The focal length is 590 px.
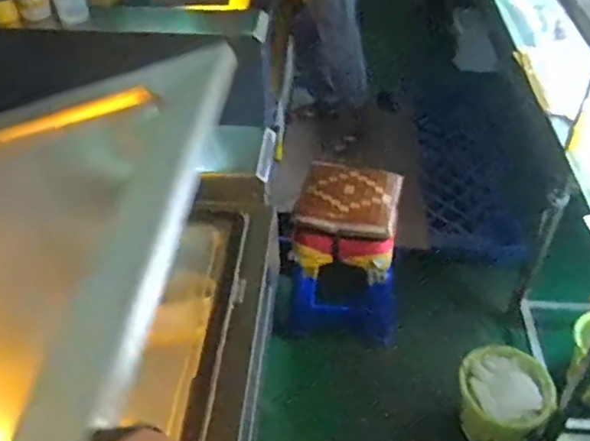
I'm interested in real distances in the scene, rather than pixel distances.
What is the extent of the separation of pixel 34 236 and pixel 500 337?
1590 millimetres

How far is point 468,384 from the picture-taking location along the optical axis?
169.3cm

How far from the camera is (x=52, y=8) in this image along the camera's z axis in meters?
1.620

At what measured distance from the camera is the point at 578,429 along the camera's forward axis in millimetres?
1722

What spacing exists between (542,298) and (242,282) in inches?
53.20

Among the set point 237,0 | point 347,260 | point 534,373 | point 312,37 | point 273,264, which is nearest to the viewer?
point 273,264

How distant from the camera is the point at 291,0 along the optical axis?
252.7 cm

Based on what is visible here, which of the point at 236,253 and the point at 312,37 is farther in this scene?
the point at 312,37

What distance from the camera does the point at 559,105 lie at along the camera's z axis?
6.373 feet

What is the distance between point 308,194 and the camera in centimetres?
193.1

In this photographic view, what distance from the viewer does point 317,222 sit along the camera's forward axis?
1.836m

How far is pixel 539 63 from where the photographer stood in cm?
203.4

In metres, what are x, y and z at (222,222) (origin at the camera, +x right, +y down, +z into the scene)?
(-0.126, 0.004, 1.030)

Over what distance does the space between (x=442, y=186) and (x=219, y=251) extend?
5.794 ft

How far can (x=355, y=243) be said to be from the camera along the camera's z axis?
182.7 centimetres

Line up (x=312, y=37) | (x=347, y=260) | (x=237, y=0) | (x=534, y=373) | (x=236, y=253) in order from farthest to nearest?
(x=312, y=37)
(x=237, y=0)
(x=347, y=260)
(x=534, y=373)
(x=236, y=253)

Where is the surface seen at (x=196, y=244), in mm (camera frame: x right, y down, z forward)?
(-177, 42, 1069)

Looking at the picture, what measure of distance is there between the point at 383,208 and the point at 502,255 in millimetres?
500

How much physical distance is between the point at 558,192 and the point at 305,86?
151.6cm

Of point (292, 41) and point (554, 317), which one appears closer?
point (554, 317)

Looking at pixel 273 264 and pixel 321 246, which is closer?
pixel 273 264

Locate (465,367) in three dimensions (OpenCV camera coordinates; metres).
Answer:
(0.499, 0.429, 1.727)

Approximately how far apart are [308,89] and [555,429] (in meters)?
1.872
